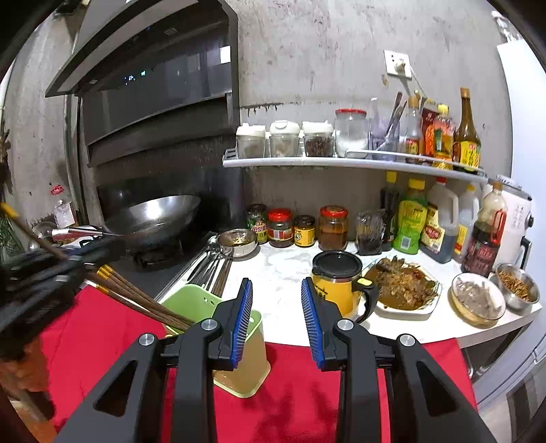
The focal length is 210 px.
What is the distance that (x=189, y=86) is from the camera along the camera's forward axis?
525 millimetres

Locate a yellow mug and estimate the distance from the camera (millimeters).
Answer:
(336, 283), 318 millimeters

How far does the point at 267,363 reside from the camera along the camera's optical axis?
0.979 feet

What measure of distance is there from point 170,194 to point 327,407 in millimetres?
849

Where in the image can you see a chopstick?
(31, 235)

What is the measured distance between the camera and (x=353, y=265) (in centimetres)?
34.2

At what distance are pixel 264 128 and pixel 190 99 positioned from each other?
29.1 cm

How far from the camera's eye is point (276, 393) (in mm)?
252

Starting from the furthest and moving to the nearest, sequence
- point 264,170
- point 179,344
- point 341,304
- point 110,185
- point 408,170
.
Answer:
point 110,185 > point 264,170 > point 408,170 > point 341,304 > point 179,344

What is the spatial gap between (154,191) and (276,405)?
2.835ft

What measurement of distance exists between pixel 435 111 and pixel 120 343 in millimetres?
987

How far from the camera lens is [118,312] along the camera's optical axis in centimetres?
38.6

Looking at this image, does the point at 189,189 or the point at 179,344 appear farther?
the point at 189,189

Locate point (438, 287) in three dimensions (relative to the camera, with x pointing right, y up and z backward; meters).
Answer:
(0.400, -0.134, -0.389)

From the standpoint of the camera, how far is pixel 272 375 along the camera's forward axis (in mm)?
284

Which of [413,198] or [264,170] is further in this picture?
[264,170]

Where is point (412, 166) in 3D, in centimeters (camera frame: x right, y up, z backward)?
(35.0, 17.1, -43.8)

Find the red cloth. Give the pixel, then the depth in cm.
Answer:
(300,392), 25.2 cm

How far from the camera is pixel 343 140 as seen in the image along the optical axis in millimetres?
491

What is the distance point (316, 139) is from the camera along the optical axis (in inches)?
19.67
